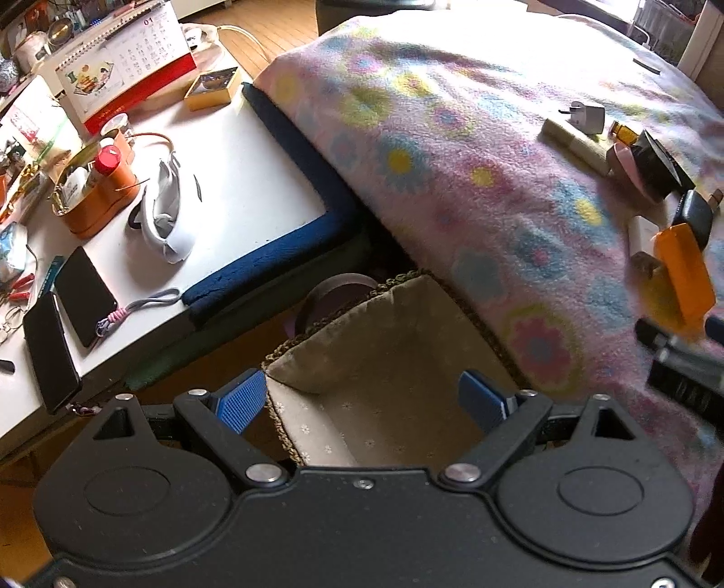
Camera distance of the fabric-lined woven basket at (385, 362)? 0.357 metres
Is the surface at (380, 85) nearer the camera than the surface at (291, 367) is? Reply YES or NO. NO
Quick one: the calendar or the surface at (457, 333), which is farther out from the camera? The calendar
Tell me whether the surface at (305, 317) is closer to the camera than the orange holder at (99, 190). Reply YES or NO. YES
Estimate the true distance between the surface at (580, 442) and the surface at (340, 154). 0.372 metres
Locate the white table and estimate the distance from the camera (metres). (253, 181), 0.397 metres
